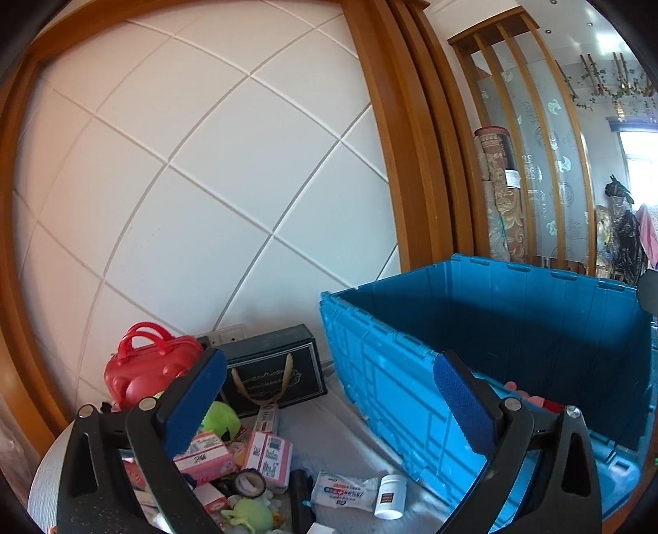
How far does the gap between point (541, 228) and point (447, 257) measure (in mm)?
826

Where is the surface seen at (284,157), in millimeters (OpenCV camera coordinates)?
(-139, -391, 744)

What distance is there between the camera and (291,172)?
2.501 ft

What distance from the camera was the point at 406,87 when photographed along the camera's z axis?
2.348 ft

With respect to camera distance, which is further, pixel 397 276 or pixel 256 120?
pixel 256 120

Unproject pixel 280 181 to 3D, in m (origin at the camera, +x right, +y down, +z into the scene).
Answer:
(-0.150, -0.307, 0.754)

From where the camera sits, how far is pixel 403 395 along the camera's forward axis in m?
0.263

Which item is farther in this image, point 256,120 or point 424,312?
point 256,120

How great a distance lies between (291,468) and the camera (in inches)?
15.45

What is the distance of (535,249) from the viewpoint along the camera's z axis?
1.115 meters

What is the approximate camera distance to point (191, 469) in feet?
0.881

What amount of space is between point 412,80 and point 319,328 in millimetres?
1022

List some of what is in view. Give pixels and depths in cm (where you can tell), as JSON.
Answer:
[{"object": "tape roll", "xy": [251, 483], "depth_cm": 30.0}, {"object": "white bottle", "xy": [391, 495]}, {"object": "dark gift box", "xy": [276, 370], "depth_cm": 57.1}, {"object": "tube packet", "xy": [344, 491], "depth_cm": 32.5}, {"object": "blue plastic crate", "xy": [383, 370], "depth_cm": 30.1}, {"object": "red toy handbag", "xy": [144, 370], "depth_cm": 44.1}]

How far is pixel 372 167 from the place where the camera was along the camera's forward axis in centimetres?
86.8

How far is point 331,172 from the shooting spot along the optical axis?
0.813 metres

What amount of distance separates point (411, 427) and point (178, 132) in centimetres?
92.3

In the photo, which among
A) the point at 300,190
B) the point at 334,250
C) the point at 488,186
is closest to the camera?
the point at 300,190

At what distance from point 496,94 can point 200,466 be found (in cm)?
200.9
